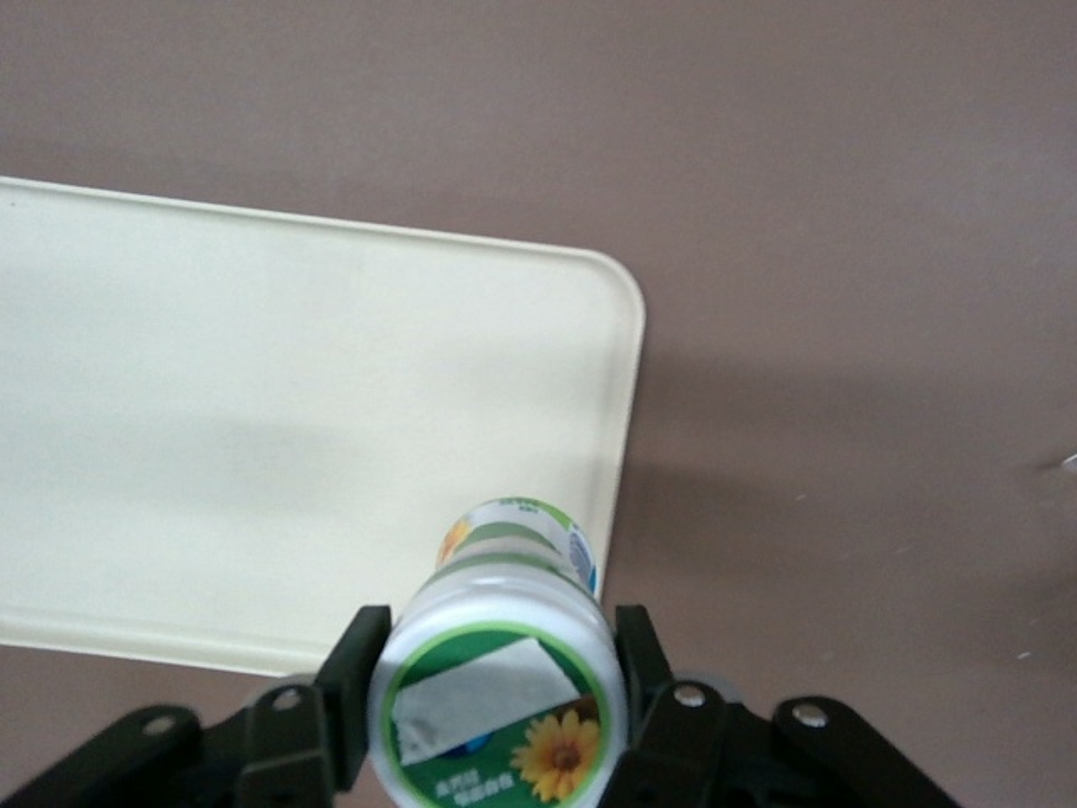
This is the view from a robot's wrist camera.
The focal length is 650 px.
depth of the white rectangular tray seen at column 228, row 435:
35.9 centimeters.
